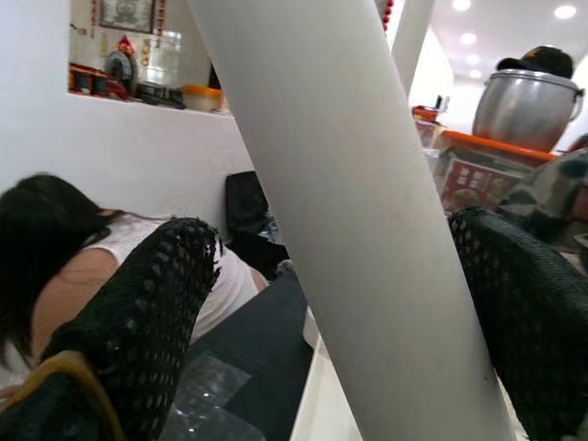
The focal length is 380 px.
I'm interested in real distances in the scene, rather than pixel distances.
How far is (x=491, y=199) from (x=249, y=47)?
136.3cm

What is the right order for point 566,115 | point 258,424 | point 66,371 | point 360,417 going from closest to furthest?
point 66,371 → point 360,417 → point 258,424 → point 566,115

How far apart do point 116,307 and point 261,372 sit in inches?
13.71

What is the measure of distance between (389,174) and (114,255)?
0.84 m

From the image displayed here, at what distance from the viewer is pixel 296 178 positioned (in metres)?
0.07

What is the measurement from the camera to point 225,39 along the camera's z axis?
67mm

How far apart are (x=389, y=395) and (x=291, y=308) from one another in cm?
44.7

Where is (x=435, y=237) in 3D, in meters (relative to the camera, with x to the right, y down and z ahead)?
(0.027, 0.003, 0.072)

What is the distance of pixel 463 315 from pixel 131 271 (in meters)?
0.06

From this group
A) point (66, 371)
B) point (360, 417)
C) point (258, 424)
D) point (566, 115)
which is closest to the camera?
point (66, 371)

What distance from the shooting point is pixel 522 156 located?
1.19 meters

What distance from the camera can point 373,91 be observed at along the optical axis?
67mm

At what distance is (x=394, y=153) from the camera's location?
0.07 metres

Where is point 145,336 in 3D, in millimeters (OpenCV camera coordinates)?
(-24, 19, 62)

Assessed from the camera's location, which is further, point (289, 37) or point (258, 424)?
point (258, 424)

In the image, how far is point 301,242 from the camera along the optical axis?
74mm

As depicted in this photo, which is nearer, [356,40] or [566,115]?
[356,40]

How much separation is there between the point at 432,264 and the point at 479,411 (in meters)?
0.03

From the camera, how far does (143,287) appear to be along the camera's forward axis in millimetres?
65

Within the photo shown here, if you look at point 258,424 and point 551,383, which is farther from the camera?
point 258,424

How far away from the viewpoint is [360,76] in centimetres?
6.5

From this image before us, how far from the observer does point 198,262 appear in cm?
8.9

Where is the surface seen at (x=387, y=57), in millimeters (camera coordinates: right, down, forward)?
(17, -30, 69)
